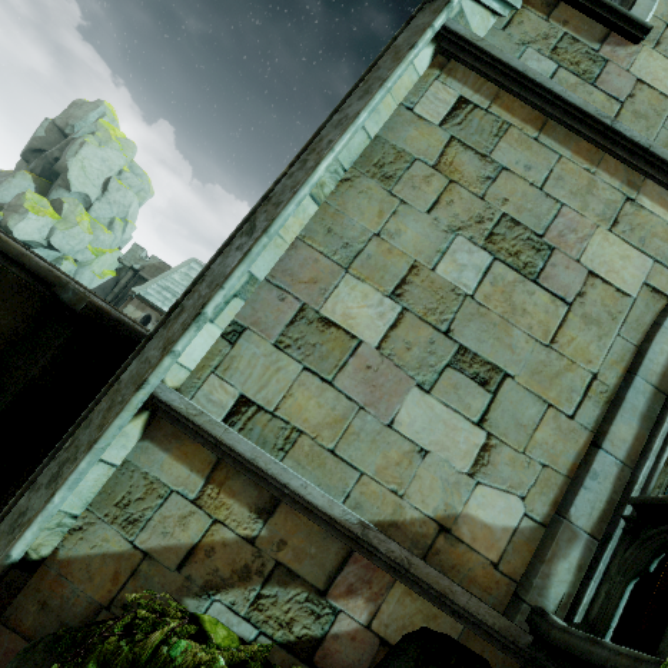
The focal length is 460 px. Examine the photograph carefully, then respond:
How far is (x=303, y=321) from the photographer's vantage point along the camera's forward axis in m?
4.02

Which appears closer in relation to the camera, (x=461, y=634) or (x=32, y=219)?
(x=461, y=634)

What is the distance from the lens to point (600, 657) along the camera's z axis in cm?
255

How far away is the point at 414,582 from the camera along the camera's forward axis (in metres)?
3.52

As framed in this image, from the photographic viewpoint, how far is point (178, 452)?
3.77m

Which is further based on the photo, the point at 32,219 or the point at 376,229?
the point at 32,219

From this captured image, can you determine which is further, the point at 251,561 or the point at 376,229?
the point at 376,229

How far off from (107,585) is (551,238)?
4722 mm

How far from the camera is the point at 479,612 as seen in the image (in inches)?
133

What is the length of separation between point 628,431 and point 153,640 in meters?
3.86

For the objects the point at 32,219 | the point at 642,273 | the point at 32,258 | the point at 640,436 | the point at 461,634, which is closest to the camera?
the point at 461,634

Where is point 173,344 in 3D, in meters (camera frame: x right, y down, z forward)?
(-1.25, 0.08, 3.73)

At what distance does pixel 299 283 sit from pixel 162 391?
1426 millimetres

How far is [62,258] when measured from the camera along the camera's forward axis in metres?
40.8

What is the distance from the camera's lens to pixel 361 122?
426cm

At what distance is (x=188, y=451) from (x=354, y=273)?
80.0 inches

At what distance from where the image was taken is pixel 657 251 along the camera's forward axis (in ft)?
13.8

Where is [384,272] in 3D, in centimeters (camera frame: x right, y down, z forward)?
(47, -56, 413)

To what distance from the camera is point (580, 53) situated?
500 centimetres

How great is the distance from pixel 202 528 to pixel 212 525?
77mm

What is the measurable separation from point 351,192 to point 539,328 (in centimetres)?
215

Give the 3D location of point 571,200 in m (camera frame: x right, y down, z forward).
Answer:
(2.34, -1.31, 4.32)

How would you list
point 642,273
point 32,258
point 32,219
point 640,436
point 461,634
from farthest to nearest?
1. point 32,219
2. point 32,258
3. point 642,273
4. point 640,436
5. point 461,634
